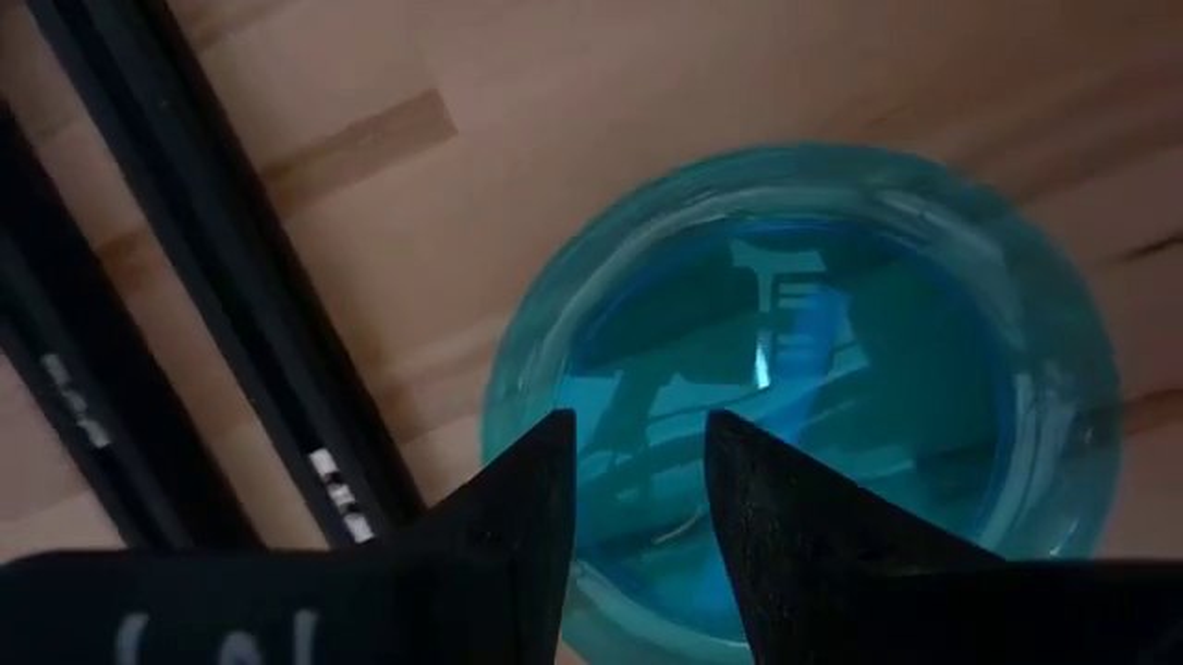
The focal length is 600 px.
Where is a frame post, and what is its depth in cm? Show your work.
Location: (202, 294)
Opposite edges: (182, 281), (280, 226)
Apparent size = √((280 - 182)² + (281 - 226)²) = 112 px
Physical size ≈ 2.7 cm
Depth = focal length × physical size / apparent size = 600 × 2.7 / 112 = 14.5 cm
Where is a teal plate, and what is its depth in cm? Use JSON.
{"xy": [804, 370], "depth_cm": 15.9}
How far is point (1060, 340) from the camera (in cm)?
15.2
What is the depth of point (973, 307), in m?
0.152
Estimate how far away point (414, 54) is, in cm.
15.0
